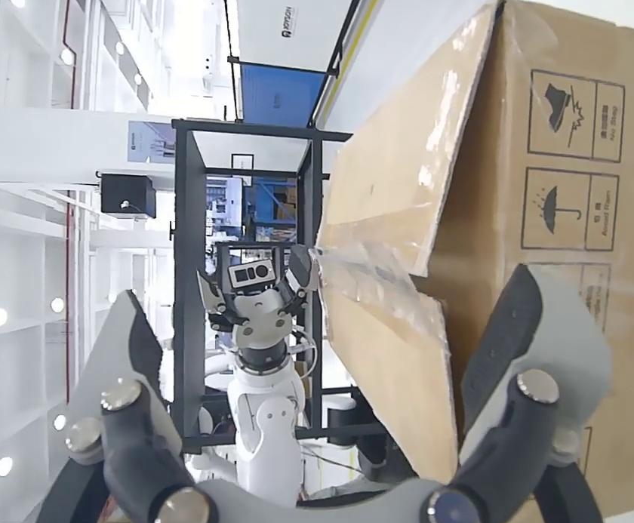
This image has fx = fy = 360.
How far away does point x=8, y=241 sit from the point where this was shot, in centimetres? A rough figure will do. Approximately 357 centimeters
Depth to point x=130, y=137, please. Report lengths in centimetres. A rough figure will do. Approximately 295 centimeters
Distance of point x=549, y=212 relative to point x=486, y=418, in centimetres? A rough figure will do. Approximately 11 centimeters
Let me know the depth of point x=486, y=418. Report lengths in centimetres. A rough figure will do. Approximately 8 centimeters
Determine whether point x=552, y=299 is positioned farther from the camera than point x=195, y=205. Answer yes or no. No
